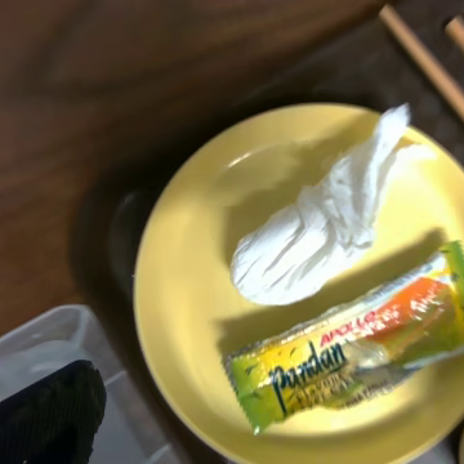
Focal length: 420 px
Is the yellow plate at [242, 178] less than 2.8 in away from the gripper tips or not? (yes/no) no
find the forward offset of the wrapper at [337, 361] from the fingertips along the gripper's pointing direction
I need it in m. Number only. 0.095
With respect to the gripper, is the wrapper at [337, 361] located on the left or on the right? right
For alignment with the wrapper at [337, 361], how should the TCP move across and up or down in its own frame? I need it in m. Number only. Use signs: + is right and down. 0.023, 0.083
